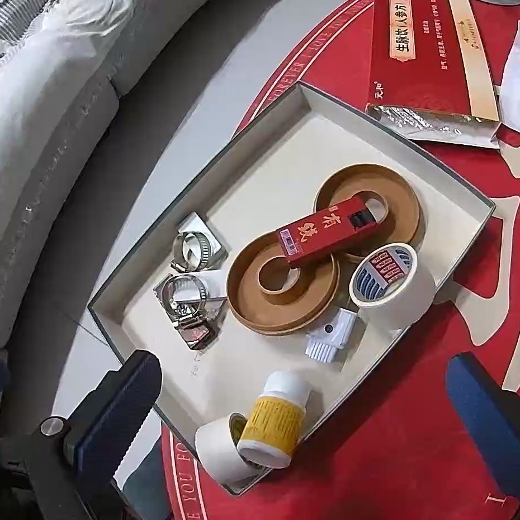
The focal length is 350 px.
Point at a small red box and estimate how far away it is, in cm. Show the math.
Location: (327, 230)
Endpoints: (283, 251), (371, 213)
Apparent size = sqrt((371 - 283)^2 + (251 - 213)^2) = 96 px
Real size: about 6.8 cm
Distance from the camera = focal length * real size / apparent size = 350 * 6.8 / 96 = 24.8 cm
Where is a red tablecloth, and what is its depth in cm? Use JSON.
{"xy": [387, 515], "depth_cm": 20.4}
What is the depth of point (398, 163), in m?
0.282
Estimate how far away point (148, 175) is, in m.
0.878
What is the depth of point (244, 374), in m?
0.253
